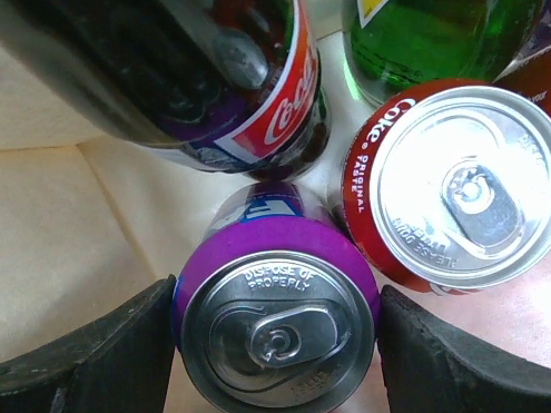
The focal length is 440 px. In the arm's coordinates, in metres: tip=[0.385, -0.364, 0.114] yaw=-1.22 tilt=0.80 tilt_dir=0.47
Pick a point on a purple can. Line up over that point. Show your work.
Purple can: at (275, 327)
Where the gripper would land: (278, 296)
Offset right in the picture: about 0.005 m
Offset up in the picture: about -0.001 m
Picture right, in the arm's axes = (cos(yaw), sin(yaw)) = (cos(-1.22), sin(-1.22)) = (0.344, -0.939)
Picture up, in the arm's axes = (-sin(yaw), cos(yaw)) = (0.939, 0.344)
Move = offset right * picture right + offset up * picture up = 0.005 * (0.344, -0.939) + (-0.001) * (0.939, 0.344) = (0.001, -0.005) m
Target = tip + move = (0.385, -0.364) + (0.001, -0.005) = (0.386, -0.369) m
Length of the move = sqrt(0.001^2 + (-0.005)^2) = 0.005 m
Lined up already (within 0.02 m)? 0.005 < 0.02, so yes
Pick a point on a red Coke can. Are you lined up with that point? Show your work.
Red Coke can: at (459, 188)
Where the gripper would land: (278, 296)
Offset right in the picture: about 0.053 m
Offset up in the picture: about 0.036 m
Picture right, in the arm's axes = (cos(yaw), sin(yaw)) = (cos(-1.22), sin(-1.22)) = (0.344, -0.939)
Picture up, in the arm's axes = (-sin(yaw), cos(yaw)) = (0.939, 0.344)
Move = offset right * picture right + offset up * picture up = 0.053 * (0.344, -0.939) + 0.036 * (0.939, 0.344) = (0.052, -0.037) m
Target = tip + move = (0.385, -0.364) + (0.052, -0.037) = (0.437, -0.401) m
Length of the move = sqrt(0.052^2 + (-0.037)^2) = 0.064 m
Lined up (within 0.02 m)? 0.064 >= 0.02, so no
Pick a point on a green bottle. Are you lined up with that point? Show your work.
Green bottle: at (436, 16)
Where the gripper would land: (278, 296)
Offset right in the picture: about 0.047 m
Offset up in the picture: about 0.084 m
Picture right, in the arm's axes = (cos(yaw), sin(yaw)) = (cos(-1.22), sin(-1.22)) = (0.344, -0.939)
Picture up, in the arm's axes = (-sin(yaw), cos(yaw)) = (0.939, 0.344)
Move = offset right * picture right + offset up * picture up = 0.047 * (0.344, -0.939) + 0.084 * (0.939, 0.344) = (0.095, -0.015) m
Target = tip + move = (0.385, -0.364) + (0.095, -0.015) = (0.480, -0.379) m
Length of the move = sqrt(0.095^2 + (-0.015)^2) = 0.096 m
Lined up (within 0.02 m)? 0.096 >= 0.02, so no
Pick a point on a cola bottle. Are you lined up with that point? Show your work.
Cola bottle: at (158, 60)
Where the gripper would land: (278, 296)
Offset right in the picture: about -0.009 m
Offset up in the picture: about 0.054 m
Picture right, in the arm's axes = (cos(yaw), sin(yaw)) = (cos(-1.22), sin(-1.22)) = (0.344, -0.939)
Picture up, in the arm's axes = (-sin(yaw), cos(yaw)) = (0.939, 0.344)
Move = offset right * picture right + offset up * picture up = -0.009 * (0.344, -0.939) + 0.054 * (0.939, 0.344) = (0.048, 0.027) m
Target = tip + move = (0.385, -0.364) + (0.048, 0.027) = (0.433, -0.337) m
Length of the move = sqrt(0.048^2 + 0.027^2) = 0.055 m
Lined up (within 0.02 m)? 0.055 >= 0.02, so no
